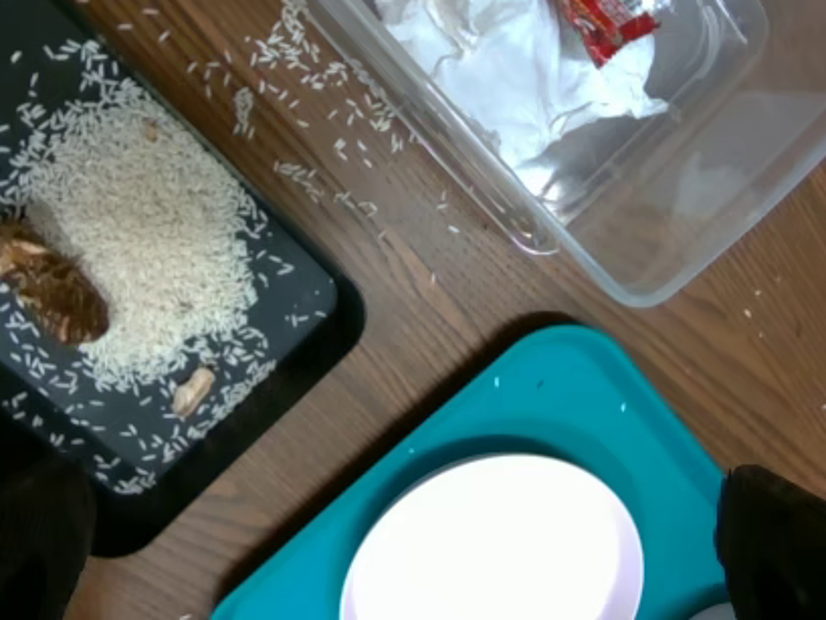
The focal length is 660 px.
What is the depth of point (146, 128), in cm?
31.3
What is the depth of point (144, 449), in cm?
34.4
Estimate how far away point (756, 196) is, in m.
0.27
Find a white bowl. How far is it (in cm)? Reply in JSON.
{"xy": [501, 542], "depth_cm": 39.6}
